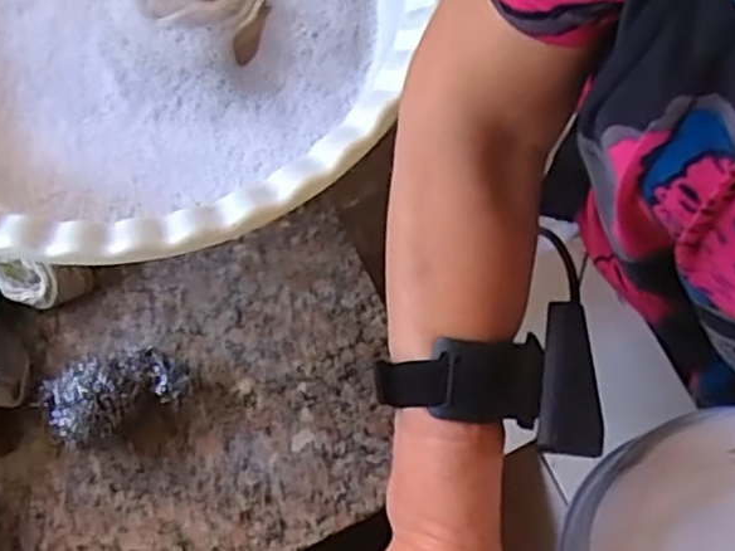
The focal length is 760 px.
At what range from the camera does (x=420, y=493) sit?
34.6 cm

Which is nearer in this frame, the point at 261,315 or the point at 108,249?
the point at 108,249

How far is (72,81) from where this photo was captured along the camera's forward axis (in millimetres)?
477

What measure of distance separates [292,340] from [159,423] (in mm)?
99

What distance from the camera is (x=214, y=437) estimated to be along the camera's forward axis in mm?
477

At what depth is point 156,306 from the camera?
1.650ft

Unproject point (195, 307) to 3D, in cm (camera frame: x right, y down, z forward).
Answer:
(-11.5, 2.1, 50.4)

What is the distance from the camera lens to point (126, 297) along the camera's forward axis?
1.648 feet

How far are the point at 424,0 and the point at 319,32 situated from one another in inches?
3.70

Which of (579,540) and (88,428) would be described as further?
(88,428)

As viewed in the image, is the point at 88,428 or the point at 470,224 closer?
the point at 470,224

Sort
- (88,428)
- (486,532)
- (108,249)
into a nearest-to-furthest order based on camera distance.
(486,532) < (108,249) < (88,428)

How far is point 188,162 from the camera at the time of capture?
0.459m

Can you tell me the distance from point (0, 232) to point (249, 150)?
6.00 inches

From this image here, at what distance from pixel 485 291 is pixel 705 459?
16.0 cm

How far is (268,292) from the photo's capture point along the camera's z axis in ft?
1.665

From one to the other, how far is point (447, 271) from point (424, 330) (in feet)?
0.096

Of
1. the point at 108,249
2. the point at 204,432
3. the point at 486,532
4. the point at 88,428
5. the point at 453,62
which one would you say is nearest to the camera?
the point at 453,62

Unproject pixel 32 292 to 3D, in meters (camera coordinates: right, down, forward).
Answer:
(-0.209, 0.011, 0.467)

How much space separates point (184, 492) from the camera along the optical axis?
467 millimetres

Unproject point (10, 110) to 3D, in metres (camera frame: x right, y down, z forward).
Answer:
(-0.222, -0.103, 0.466)

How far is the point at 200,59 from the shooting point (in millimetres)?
486

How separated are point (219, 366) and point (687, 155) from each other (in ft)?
1.086
